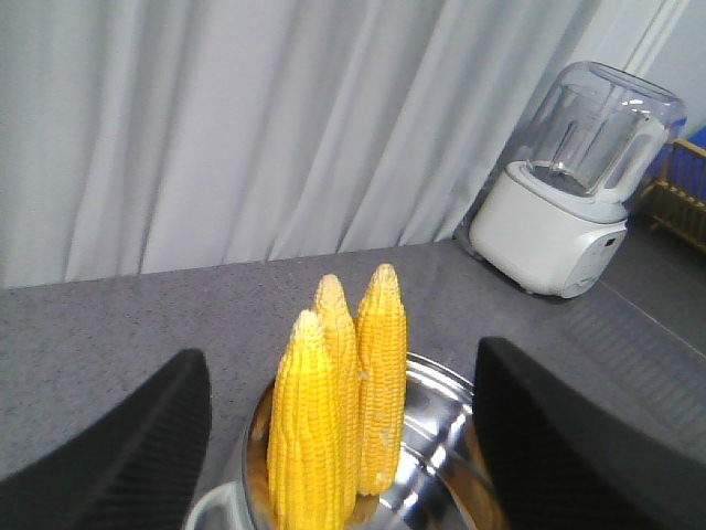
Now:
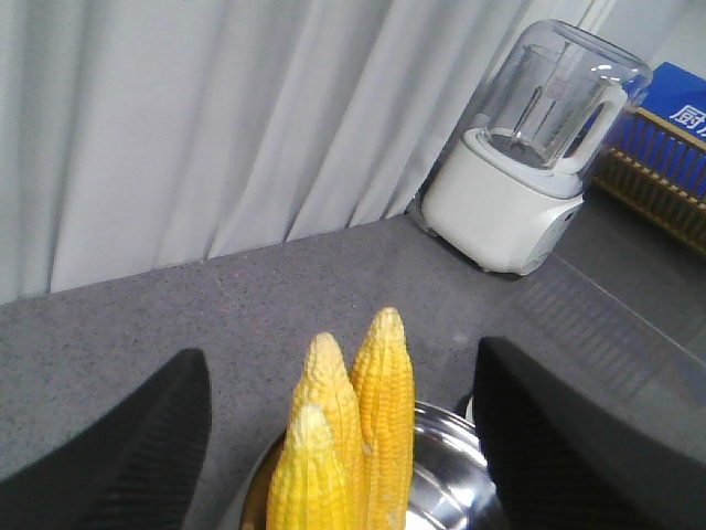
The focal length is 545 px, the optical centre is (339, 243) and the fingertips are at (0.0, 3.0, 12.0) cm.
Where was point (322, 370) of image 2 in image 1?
[326, 300]
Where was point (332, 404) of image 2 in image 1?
[332, 325]
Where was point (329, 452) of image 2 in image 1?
[320, 344]
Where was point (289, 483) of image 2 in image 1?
[289, 363]
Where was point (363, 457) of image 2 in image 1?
[360, 378]
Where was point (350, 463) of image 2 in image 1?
[344, 373]
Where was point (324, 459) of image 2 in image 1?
[316, 348]
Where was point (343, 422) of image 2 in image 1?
[340, 340]
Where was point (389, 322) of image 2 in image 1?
[385, 274]
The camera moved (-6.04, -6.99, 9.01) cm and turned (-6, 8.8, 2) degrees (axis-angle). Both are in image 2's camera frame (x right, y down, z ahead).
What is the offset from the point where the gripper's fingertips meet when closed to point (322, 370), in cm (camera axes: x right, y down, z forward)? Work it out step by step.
Same point in image 1: (326, 300)
Lens distortion: small
With the camera's turn undone = (326, 300) rotated by (6, -8.8, -2) degrees = (243, 245)
Parallax in y = 245 - 370 = -125 px
Pixels from centre = 245 - 243 = 2 px
Depth = (focal length * move down - pixels from centre * move ahead) / parallax = (545 * (-6.99) - 2 * 9.01) / (-125) = (-3809.55 - 18.02) / (-125) = -3827.57 / (-125) = 30.6 cm
Right of the camera = (x - centre x) * depth / focal length = (322 - 339) * 30.6 / 545 = -1.0 cm
Down from the camera = (y - centre y) * depth / focal length = (370 - 243) * 30.6 / 545 = 7.1 cm
Offset = (right, down, depth) - fingertips = (-1.0, 7.1, 30.6) - (0.0, 3.0, 12.0) = (-1.0, 4.1, 18.6) cm
Would closing now pinch that exact spot? no
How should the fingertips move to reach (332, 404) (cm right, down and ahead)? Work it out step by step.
Same point in image 1: (332, 325)
Lens distortion: small
With the camera's turn undone = (332, 325) rotated by (6, -8.8, -2) degrees = (250, 270)
Parallax in y = 270 - 404 = -134 px
Pixels from centre = 270 - 243 = 27 px
Depth = (focal length * move down - pixels from centre * move ahead) / parallax = (545 * (-6.99) - 27 * 9.01) / (-134) = (-3809.55 - 243.27) / (-134) = -4052.82 / (-134) = 30.2 cm
Right of the camera = (x - centre x) * depth / focal length = (332 - 339) * 30.2 / 545 = -0.4 cm
Down from the camera = (y - centre y) * depth / focal length = (404 - 243) * 30.2 / 545 = 8.9 cm
Offset = (right, down, depth) - fingertips = (-0.4, 8.9, 30.2) - (0.0, 3.0, 12.0) = (-0.4, 5.9, 18.2) cm
Would closing now pinch that exact spot? no
